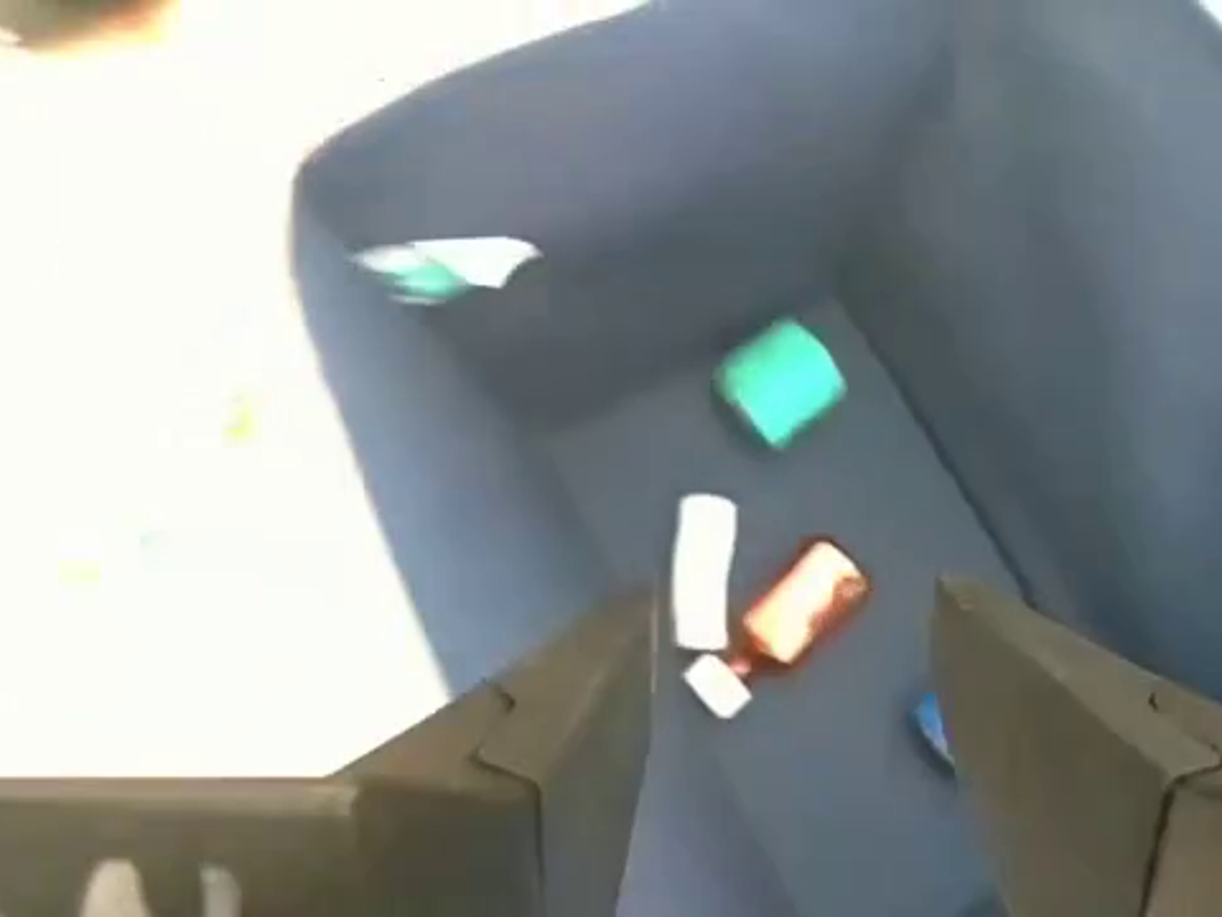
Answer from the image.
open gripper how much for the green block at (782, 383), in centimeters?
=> 6.2 cm
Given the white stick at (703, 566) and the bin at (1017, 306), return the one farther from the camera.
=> the white stick
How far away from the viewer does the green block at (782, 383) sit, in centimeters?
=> 44.4 cm
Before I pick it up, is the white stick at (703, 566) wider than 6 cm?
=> nope
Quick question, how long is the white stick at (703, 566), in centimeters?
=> 8.6 cm
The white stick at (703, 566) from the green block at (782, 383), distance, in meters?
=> 0.108 m
